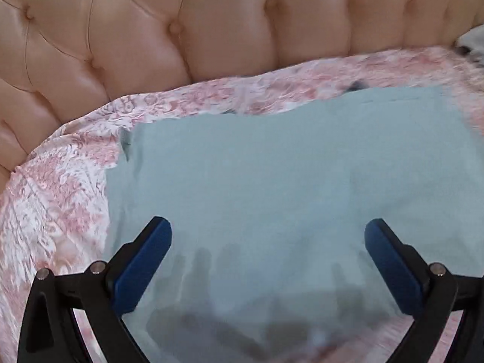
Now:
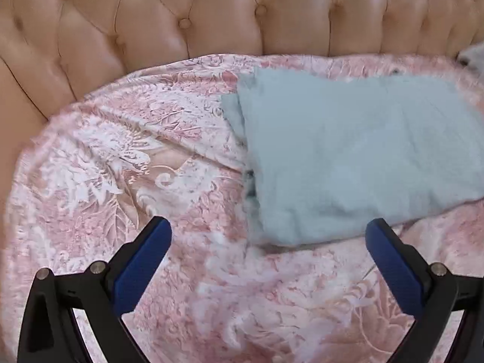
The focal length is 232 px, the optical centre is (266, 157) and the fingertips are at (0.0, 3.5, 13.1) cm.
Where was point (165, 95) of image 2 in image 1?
[73, 164]
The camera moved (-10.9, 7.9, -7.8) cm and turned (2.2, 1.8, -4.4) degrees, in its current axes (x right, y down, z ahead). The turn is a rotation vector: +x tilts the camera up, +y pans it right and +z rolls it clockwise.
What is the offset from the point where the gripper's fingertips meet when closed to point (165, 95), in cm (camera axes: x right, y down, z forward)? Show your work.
Same point in image 1: (73, 164)
Lens distortion: too large to triangulate
Estimated depth: about 27.9 cm
Right of the camera: about -13.4 cm
Down from the camera: about -8.2 cm
From the fingertips = (right, down, depth) - fingertips = (-13.4, -8.2, 27.9) - (0.0, 3.5, 13.1) = (-13.4, -11.7, 14.8) cm
If I closed now, would that point be between the fingertips? no
